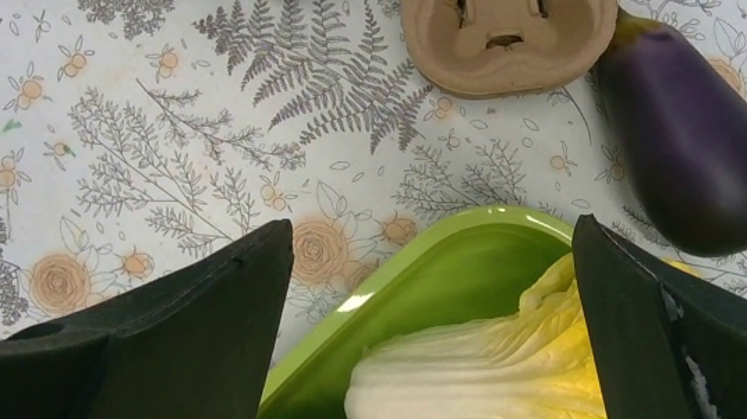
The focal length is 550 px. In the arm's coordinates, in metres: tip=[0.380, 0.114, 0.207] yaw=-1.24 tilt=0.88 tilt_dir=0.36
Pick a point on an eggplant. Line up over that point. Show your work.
Eggplant: at (708, 177)
Spot straight below the gripper: (449, 193)
Offset right in the picture ≈ 0.129 m
Offset up in the picture ≈ 0.012 m
Picture right, in the arm's axes = (cos(yaw), sin(yaw)) = (cos(-1.24), sin(-1.24)) = (0.325, -0.946)
Picture up, in the arm's axes = (-sin(yaw), cos(yaw)) = (0.946, 0.325)
Move = offset right * picture right + offset up * picture up = 0.129 * (0.325, -0.946) + 0.012 * (0.946, 0.325) = (0.053, -0.118) m
Goal = tip + move = (0.380, 0.114) + (0.053, -0.118) = (0.433, -0.004) m
Distance to move = sqrt(0.053^2 + (-0.118)^2) = 0.129 m
Lined up to begin with (within 0.02 m)? 0.129 >= 0.02, so no
